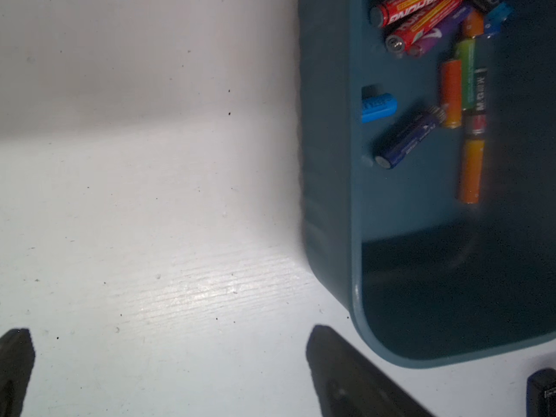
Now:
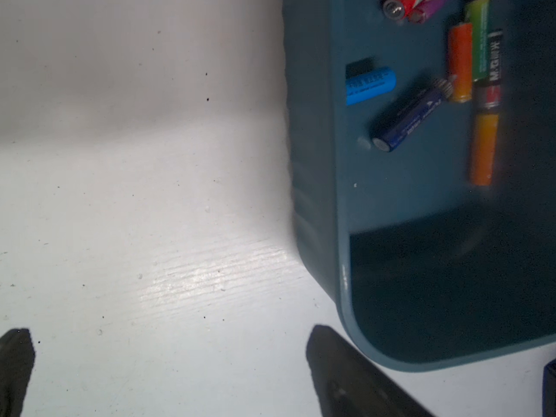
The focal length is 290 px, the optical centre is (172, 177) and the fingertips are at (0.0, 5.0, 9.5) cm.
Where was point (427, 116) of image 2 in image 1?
[423, 138]
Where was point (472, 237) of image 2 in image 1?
[463, 250]
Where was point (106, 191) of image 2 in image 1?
[131, 193]
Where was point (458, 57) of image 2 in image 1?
[449, 88]
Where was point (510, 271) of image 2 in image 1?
[498, 281]
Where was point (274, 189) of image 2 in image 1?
[286, 199]
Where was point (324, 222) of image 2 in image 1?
[337, 227]
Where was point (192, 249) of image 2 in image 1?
[208, 252]
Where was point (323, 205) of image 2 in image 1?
[336, 211]
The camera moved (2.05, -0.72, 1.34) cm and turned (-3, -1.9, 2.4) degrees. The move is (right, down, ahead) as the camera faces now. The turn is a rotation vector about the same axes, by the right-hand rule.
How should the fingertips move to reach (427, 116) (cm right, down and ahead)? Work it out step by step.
Match in image 1: (423, 138)
Lens distortion: small
With the camera's turn undone = (423, 138) rotated by (3, 1.9, -2.4) degrees = (441, 110)
Parallax in x = 441 - 427 = 14 px
Pixels from centre = 441 - 172 = 269 px
Depth = (focal length * move right - pixels from centre * move ahead) / parallax = (290 * 2.05 - 269 * 1.34) / 14 = (594.5 - 360.46) / 14 = 234.04 / 14 = 16.7 cm
Right of the camera: about 14.7 cm
Down from the camera: about -3.3 cm
Offset = (right, down, depth) - fingertips = (14.7, -3.3, 16.7) - (0.0, 5.0, 9.5) = (14.7, -8.3, 7.2) cm
Would closing now pinch that exact spot? no
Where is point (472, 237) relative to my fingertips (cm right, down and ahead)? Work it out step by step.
Match in image 1: (463, 250)
Lens distortion: small, but non-square pixels can throw off triangulation
Depth by eye: about 19.9 cm
Right of the camera: about 20.6 cm
Down from the camera: about 3.8 cm
Offset = (right, down, depth) - fingertips = (20.6, 3.8, 19.9) - (0.0, 5.0, 9.5) = (20.6, -1.2, 10.4) cm
Would closing now pinch that exact spot? no
